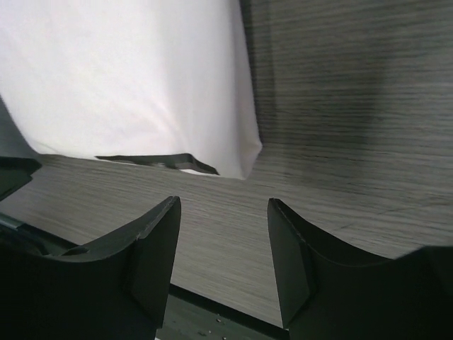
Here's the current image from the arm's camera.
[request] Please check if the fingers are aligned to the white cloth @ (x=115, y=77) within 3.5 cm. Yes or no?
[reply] no
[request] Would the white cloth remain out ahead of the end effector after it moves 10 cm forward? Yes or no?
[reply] no
